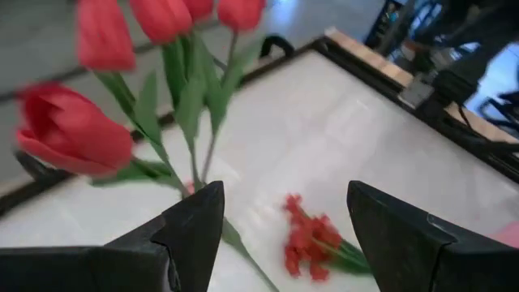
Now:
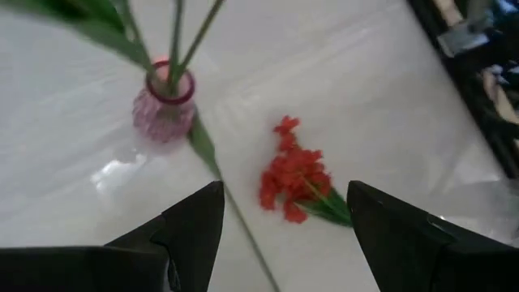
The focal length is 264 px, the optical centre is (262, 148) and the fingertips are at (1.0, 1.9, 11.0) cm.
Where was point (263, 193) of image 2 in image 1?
[288, 263]
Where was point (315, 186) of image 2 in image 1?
[328, 244]
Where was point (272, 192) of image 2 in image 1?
[295, 260]
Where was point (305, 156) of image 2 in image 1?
[314, 223]
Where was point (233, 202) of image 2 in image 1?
[266, 277]
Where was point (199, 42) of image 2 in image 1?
[211, 155]
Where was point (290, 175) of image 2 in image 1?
[304, 241]
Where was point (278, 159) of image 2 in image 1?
[293, 231]
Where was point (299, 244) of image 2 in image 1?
out of view
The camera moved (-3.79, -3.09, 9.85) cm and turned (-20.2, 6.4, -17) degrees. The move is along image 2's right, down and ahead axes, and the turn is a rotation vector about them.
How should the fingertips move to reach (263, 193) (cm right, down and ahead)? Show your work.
Same point in image 1: (288, 263)
Lens distortion: small
Corrected for the turn = (288, 263) rotated by (20.2, -6.4, 17) degrees = (239, 163)
Shift in y = 163 − 193 = -30 px
Pixels from centre = 163 − 148 = 15 px
Depth = (focal length × move down − pixels from centre × move ahead) / shift = (264 × (-3.09) − 15 × 9.85) / (-30) = (-815.76 − 147.75) / (-30) = -963.51 / (-30) = 32.1 cm
Right of the camera = (x − centre x) × depth / focal length = (263 − 262) × 32.1 / 264 = 0.1 cm
Down from the camera = (y − centre y) × depth / focal length = (193 − 148) × 32.1 / 264 = 5.5 cm
Offset = (right, down, depth) − fingertips = (0.1, 5.5, 32.1) − (1.0, 1.9, 11.0) = (-0.9, 3.6, 21.1) cm
Would closing now pinch that exact spot? no
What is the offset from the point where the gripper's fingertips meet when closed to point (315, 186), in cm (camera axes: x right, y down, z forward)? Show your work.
Same point in image 1: (328, 244)
Lens distortion: small
Corrected for the turn = (328, 244) rotated by (20.2, -6.4, 17) degrees = (279, 157)
Shift in x = 279 − 315 = -36 px
Pixels from centre = 279 − 262 = 17 px
Depth = (focal length × move right − pixels from centre × move ahead) / shift = (264 × (-3.79) − 17 × 9.85) / (-36) = (-1000.56 − 167.45) / (-36) = -1168.01 / (-36) = 32.4 cm
Right of the camera = (x − centre x) × depth / focal length = (315 − 262) × 32.4 / 264 = 6.5 cm
Down from the camera = (y − centre y) × depth / focal length = (186 − 148) × 32.4 / 264 = 4.7 cm
Offset = (right, down, depth) − fingertips = (6.5, 4.7, 32.4) − (1.0, 1.9, 11.0) = (5.5, 2.8, 21.4) cm
Would closing now pinch that exact spot? no
